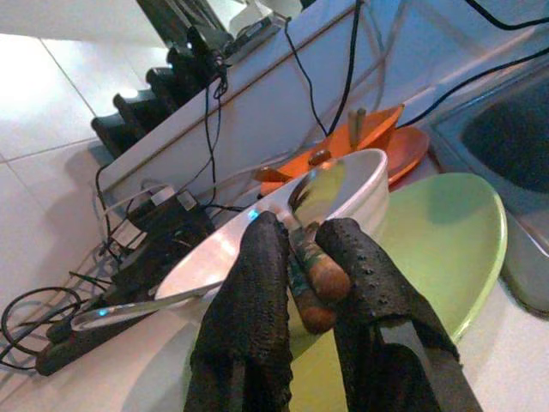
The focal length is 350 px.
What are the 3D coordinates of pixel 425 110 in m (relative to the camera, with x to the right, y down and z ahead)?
(0.226, -0.146, 0.524)

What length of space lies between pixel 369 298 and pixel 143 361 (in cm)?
33.1

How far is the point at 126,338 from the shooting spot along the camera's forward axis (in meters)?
0.431

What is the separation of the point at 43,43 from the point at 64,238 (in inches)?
19.82

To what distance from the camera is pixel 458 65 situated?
1.645 ft

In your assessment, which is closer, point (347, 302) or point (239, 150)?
point (347, 302)

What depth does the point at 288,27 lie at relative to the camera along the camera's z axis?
524mm

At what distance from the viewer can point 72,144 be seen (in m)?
0.762

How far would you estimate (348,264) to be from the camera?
2.95 inches

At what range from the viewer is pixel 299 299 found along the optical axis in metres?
0.074

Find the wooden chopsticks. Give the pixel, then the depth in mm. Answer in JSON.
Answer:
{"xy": [311, 266], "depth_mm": 77}

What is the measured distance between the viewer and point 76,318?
0.371ft

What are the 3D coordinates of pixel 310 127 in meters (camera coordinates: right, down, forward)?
(0.057, -0.131, 0.577)

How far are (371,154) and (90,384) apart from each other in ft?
1.202

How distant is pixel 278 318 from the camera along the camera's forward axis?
2.48 inches

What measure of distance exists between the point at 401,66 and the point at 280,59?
0.184 m

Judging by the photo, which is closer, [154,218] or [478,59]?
[478,59]

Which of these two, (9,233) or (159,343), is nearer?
(159,343)
